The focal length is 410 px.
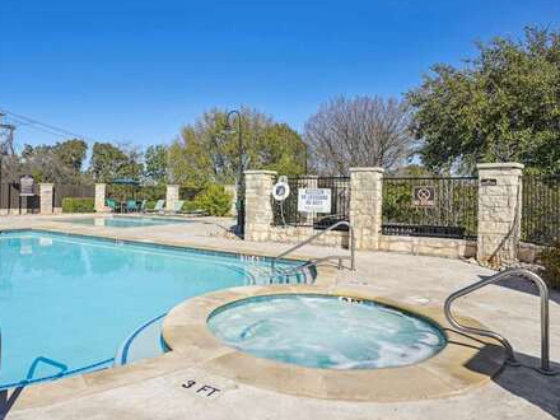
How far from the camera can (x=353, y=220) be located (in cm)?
1078

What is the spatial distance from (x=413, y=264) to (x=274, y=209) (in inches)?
186

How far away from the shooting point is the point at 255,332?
16.9 ft

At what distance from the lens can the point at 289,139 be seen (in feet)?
110

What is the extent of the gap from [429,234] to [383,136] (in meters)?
18.2

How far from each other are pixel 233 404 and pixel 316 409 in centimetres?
55

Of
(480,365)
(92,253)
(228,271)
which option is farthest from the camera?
(92,253)

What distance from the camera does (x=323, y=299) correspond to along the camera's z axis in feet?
20.4

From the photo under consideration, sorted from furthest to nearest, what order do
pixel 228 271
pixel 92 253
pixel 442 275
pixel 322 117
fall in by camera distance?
pixel 322 117 > pixel 92 253 > pixel 228 271 > pixel 442 275

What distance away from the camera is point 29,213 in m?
23.9

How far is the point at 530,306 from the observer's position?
5.99m

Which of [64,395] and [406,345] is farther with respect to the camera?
[406,345]

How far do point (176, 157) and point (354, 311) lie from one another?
29.7m

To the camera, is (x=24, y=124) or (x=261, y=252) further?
(x=24, y=124)

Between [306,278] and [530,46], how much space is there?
13.7 meters

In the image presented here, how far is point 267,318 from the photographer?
5656 mm

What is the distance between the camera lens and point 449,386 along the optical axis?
3.23 m

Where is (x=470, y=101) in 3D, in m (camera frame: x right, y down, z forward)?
(6.70, -3.88, 15.21)

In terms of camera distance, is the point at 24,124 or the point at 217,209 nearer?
the point at 217,209

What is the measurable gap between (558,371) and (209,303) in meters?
3.61

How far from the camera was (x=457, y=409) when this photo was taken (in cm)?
294

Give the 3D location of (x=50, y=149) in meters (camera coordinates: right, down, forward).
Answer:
(-27.89, -7.33, 47.60)

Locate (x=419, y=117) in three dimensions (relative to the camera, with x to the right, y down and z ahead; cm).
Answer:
(545, -367, 1677)
